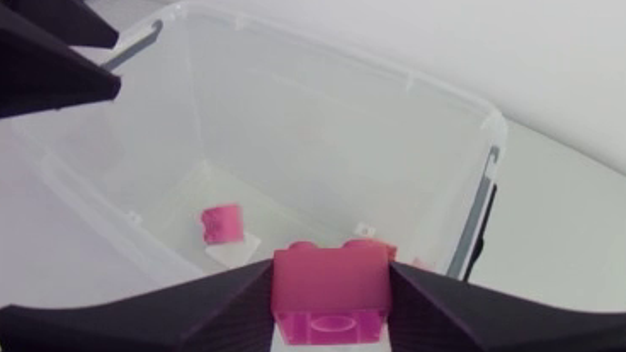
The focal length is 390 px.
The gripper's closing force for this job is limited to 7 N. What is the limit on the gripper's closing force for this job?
7 N
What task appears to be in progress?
Moving toy bricks into or out of a container.
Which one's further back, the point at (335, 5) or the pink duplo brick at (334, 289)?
The point at (335, 5).
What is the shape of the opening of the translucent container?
The opening is roughly rectangular with rounded corners.
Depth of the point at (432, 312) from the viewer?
65 mm.
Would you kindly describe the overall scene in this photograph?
A dark gripper holds a pink toy brick in front of a translucent plastic container. Inside the container are a few pink and pale pieces, including one that appears white. The container rests on a pale surface with a plain, light background behind it.
